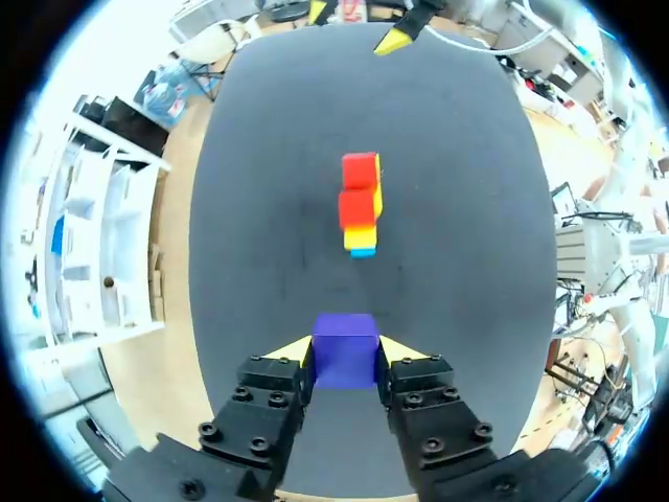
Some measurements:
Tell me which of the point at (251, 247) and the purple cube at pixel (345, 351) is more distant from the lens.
point at (251, 247)
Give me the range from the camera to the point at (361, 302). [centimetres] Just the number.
29.7
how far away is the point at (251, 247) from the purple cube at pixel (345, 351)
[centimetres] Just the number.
26.9
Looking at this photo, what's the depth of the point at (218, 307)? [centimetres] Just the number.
31.0
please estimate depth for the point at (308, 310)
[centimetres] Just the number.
30.1
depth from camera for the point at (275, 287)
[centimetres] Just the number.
30.6
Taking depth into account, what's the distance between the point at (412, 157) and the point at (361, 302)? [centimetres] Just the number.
22.8
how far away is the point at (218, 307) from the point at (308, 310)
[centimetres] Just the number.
15.5
